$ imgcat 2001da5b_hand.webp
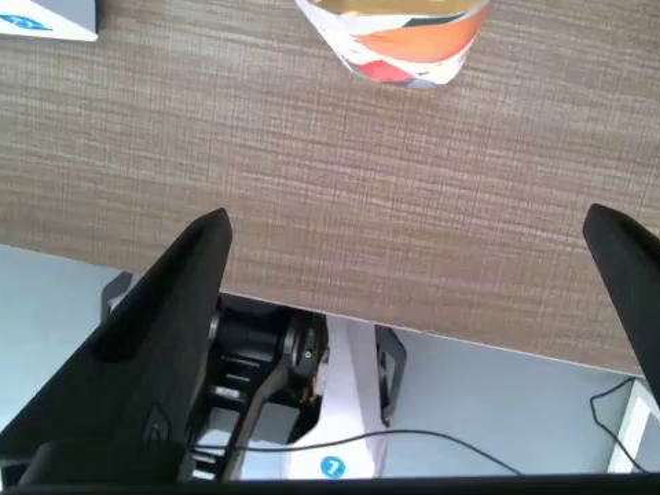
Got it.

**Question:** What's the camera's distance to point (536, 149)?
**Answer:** It's roughly 20.3 cm from the lens.

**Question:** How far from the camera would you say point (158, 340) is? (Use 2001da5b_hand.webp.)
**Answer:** I'd estimate 8.1 cm.

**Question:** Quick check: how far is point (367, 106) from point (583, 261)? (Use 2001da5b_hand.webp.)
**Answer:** 12.9 cm

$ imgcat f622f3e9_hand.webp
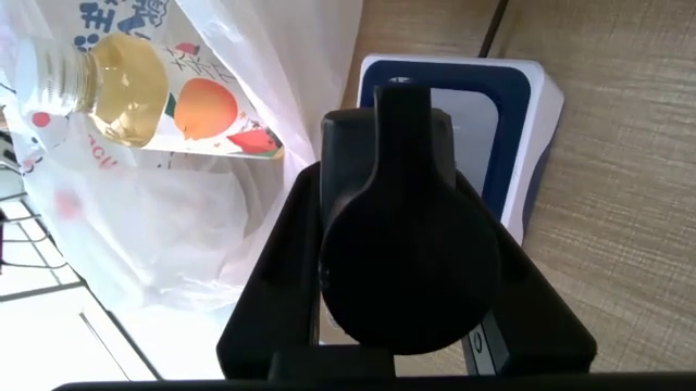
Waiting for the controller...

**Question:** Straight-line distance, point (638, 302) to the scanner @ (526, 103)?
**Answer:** I'd say 11.6 cm.

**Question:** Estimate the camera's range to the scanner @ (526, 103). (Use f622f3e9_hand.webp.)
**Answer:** I'd estimate 14.3 cm.

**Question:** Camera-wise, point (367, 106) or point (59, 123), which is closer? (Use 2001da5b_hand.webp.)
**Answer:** Pretty sure it's point (367, 106).

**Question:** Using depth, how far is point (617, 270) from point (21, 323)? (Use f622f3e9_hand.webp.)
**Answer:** Around 300.7 cm, point to point.

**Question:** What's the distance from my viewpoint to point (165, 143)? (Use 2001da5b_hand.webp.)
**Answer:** Point (165, 143) sits about 24.2 cm away.

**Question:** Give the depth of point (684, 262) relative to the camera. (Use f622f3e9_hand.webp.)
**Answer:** That's 16.1 cm.

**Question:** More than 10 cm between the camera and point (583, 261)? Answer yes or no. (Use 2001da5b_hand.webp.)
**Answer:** Yes.

